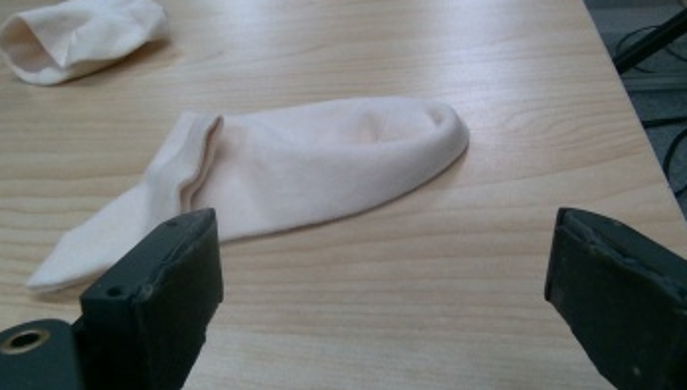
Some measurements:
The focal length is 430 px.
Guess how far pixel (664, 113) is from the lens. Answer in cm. approximately 115.2 centimetres
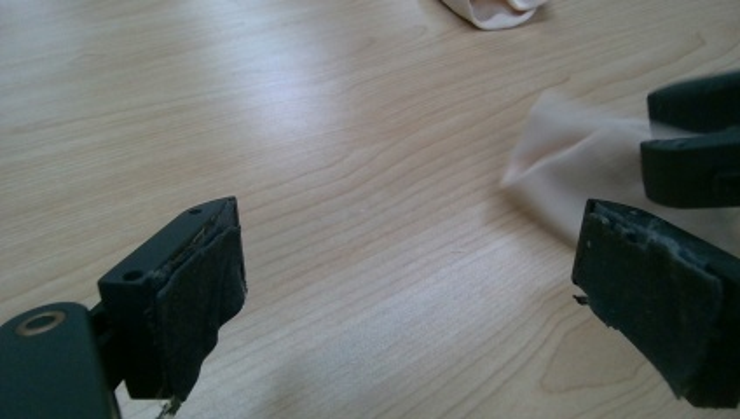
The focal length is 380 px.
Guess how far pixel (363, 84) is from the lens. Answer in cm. approximately 22.8 centimetres
